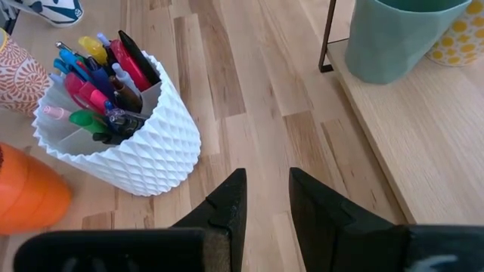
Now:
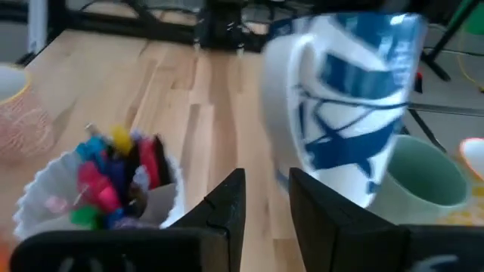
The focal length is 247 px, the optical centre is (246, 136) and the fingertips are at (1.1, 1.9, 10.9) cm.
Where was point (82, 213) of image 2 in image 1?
[80, 115]
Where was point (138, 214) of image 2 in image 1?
[133, 109]
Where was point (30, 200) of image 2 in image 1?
[42, 121]
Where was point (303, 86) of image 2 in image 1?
out of view
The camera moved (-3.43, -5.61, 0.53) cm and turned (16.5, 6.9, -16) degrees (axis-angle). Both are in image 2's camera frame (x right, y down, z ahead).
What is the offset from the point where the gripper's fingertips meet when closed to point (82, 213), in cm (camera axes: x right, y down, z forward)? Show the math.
In image 1: (80, 115)
Lens distortion: small
Corrected for the turn = (80, 115) rotated by (-16.5, -6.9, 16) degrees = (39, 134)
Disparity in y = 134 - 213 = -79 px
Pixels from centre = 134 - 136 = -2 px
Depth = (focal length · move down - pixels from centre · move ahead) / disparity = (247 · (-5.61) - (-2) · 0.53) / (-79) = (-1385.67 - (-1.06)) / (-79) = -1384.61 / (-79) = 17.5 cm
Right of the camera ≈ -11.8 cm
Down from the camera ≈ 5.6 cm
From the fingertips = (right, down, depth) - fingertips = (-11.8, 5.6, 17.5) - (1.1, 1.9, 10.9) = (-12.9, 3.7, 6.6) cm
Between the fingers? no
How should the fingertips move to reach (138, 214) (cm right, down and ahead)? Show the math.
In image 1: (133, 109)
Lens distortion: small
Corrected for the turn = (133, 109) rotated by (-16.5, -6.9, 16) degrees = (99, 144)
Disparity in y = 144 - 214 = -70 px
Pixels from centre = 144 - 136 = 8 px
Depth = (focal length · move down - pixels from centre · move ahead) / disparity = (247 · (-5.61) - 8 · 0.53) / (-70) = (-1385.67 - 4.24) / (-70) = -1389.91 / (-70) = 19.9 cm
Right of the camera = (x - centre x) · depth / focal length = (138 - 246) · 19.9 / 247 = -8.7 cm
Down from the camera = (y - centre y) · depth / focal length = (214 - 136) · 19.9 / 247 = 6.3 cm
From the fingertips = (right, down, depth) - fingertips = (-8.7, 6.3, 19.9) - (1.1, 1.9, 10.9) = (-9.8, 4.4, 9.0) cm
Between the fingers? no
